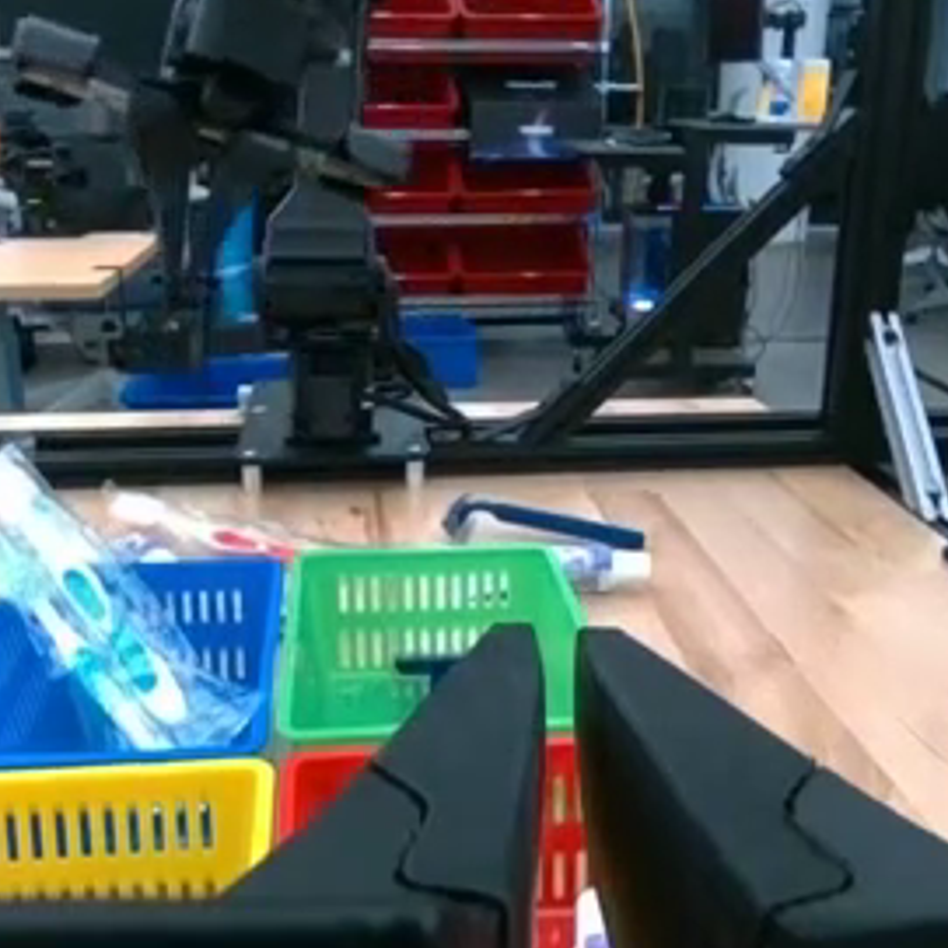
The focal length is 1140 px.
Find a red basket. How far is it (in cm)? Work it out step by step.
Position in the image: (529, 1)
Edge pixels: (463, 3), (599, 3)
Size in the image = 599 - 463 = 136 px
Actual size ≈ 47.9 cm
Distance = focal length × actual size / size in the image = 1140 × 47.9 / 136 = 401.5 cm
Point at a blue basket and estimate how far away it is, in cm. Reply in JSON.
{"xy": [8, 718], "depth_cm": 40.3}
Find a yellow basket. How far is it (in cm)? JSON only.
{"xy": [134, 830], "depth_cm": 33.4}
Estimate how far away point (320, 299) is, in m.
0.71
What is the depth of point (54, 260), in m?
2.14
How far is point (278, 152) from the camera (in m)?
0.52
